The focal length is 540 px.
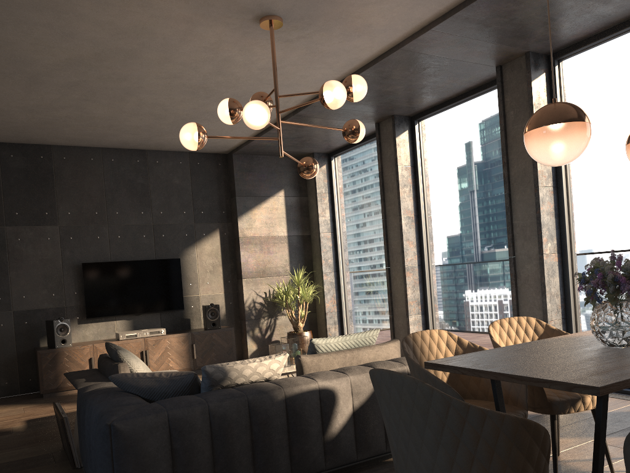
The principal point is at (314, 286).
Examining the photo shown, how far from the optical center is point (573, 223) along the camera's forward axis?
490 cm

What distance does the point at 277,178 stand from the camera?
8.18 m

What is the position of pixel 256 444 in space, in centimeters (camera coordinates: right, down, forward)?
(-30, 81, 280)

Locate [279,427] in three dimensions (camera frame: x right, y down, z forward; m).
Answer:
(-0.19, 0.74, 2.85)

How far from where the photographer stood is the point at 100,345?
258 inches

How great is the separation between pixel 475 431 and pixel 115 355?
2757 millimetres

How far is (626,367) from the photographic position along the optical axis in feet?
6.06

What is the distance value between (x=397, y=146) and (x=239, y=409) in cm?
459

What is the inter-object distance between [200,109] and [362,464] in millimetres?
4255

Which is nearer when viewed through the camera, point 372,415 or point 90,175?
point 372,415

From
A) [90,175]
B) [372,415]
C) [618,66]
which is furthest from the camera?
[90,175]

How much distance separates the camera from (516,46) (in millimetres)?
4694

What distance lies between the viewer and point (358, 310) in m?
7.95

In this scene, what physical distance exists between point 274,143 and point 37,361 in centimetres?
405

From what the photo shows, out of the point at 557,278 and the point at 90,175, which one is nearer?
the point at 557,278

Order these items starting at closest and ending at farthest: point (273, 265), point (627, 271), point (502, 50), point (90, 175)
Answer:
point (627, 271)
point (502, 50)
point (90, 175)
point (273, 265)

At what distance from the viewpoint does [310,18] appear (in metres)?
4.01

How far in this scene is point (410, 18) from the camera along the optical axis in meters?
4.13

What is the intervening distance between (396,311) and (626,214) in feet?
9.51

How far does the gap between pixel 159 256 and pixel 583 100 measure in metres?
5.38

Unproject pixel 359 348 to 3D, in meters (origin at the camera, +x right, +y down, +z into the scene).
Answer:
(0.29, 0.40, 3.50)

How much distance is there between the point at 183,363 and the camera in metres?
7.06

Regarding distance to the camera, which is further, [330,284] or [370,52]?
[330,284]
